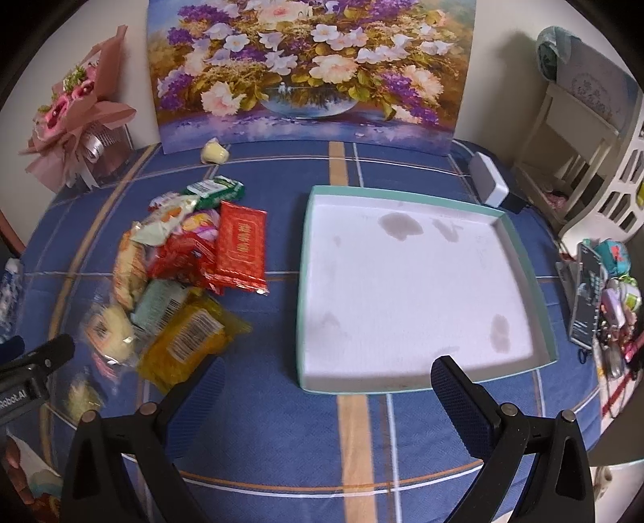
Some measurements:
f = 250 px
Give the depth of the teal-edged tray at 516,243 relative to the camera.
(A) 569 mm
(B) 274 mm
(B) 274 mm
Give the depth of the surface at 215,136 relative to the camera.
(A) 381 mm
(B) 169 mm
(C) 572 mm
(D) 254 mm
(A) 381 mm
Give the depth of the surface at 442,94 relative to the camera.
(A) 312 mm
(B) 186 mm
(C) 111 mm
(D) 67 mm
(A) 312 mm
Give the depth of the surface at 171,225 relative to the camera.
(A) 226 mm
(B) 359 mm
(A) 226 mm
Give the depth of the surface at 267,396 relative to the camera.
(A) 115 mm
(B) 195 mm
(B) 195 mm
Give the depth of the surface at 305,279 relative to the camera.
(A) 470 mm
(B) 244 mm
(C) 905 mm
(B) 244 mm
